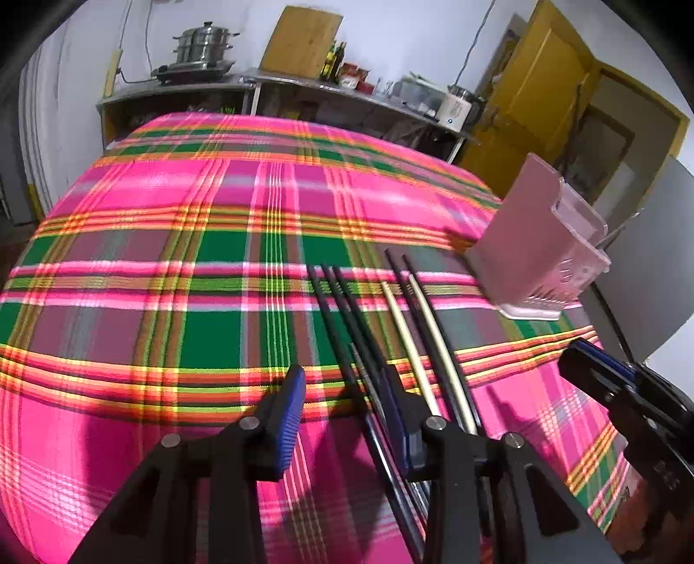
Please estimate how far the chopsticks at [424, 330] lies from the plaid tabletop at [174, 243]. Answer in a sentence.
The distance from the chopsticks at [424, 330] to the plaid tabletop at [174, 243] is 19.2 centimeters.
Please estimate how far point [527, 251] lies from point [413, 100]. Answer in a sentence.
The distance from point [527, 251] to point [413, 100] is 138.3 centimeters.
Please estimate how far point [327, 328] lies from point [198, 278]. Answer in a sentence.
The distance from point [327, 328] to point [198, 278] is 8.9 centimeters.
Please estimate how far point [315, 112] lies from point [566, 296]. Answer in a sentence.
The distance from point [315, 112] to point [566, 296] is 142.8 centimeters.
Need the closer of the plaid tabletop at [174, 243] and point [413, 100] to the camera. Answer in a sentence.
Looking at the plaid tabletop at [174, 243] and point [413, 100], the camera sits closer to the plaid tabletop at [174, 243].
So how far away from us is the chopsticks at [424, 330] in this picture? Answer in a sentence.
From where the picture was taken, the chopsticks at [424, 330] is about 18.1 centimeters away.
